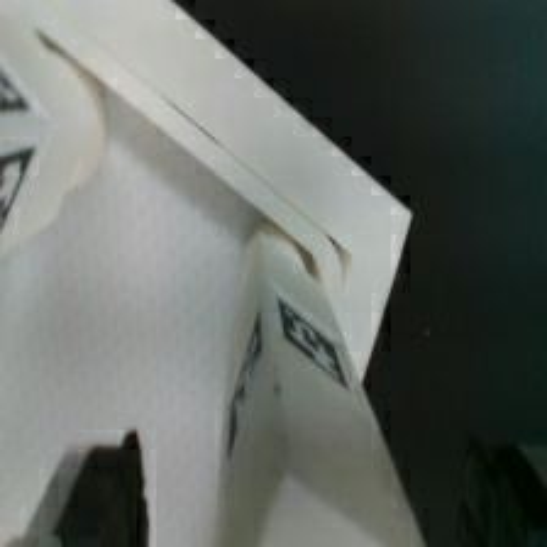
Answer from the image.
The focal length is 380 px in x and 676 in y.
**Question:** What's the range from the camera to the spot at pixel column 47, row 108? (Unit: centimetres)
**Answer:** 12.3 centimetres

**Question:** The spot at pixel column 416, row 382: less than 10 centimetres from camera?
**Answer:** no

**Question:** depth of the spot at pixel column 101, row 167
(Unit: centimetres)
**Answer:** 18.4 centimetres

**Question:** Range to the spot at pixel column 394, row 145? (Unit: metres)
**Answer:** 0.196 metres

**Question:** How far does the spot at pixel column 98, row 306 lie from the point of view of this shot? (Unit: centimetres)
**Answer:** 19.3 centimetres

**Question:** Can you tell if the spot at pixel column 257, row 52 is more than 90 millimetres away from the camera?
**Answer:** yes

